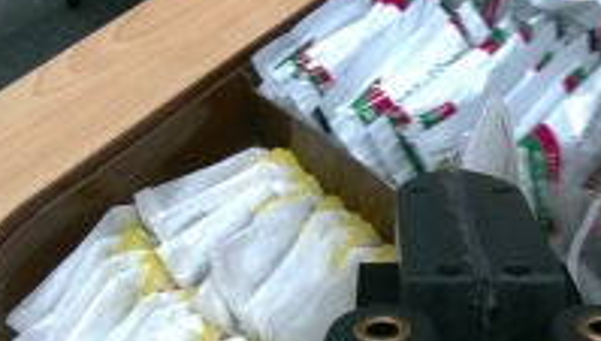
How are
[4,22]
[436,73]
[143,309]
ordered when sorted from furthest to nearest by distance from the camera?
1. [4,22]
2. [436,73]
3. [143,309]

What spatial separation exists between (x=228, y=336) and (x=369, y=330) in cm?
14.8

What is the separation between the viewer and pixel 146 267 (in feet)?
0.76

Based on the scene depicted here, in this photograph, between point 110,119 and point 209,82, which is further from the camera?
point 110,119

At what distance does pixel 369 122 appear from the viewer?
0.23m

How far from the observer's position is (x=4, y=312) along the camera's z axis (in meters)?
0.21

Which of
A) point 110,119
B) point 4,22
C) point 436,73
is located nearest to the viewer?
point 436,73

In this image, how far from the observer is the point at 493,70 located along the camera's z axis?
9.06 inches

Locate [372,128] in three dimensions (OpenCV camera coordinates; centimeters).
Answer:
(2.5, -1.4, 22.5)

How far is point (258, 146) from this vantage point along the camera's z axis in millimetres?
267

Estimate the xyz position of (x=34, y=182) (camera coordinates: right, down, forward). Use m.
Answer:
(-0.113, 0.006, 0.306)

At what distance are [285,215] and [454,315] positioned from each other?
0.15 m

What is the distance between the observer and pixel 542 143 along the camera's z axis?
0.20 meters

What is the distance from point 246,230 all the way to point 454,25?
114 mm

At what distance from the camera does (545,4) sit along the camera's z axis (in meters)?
0.24

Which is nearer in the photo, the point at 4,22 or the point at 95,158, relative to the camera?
the point at 95,158

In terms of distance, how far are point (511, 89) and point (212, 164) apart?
0.11m

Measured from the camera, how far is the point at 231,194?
0.808 ft

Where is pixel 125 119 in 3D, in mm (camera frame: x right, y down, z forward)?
(-79, -23, 325)

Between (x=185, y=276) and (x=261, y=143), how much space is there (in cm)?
6.4

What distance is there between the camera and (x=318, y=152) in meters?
0.24

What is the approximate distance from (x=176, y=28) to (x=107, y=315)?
0.18 meters
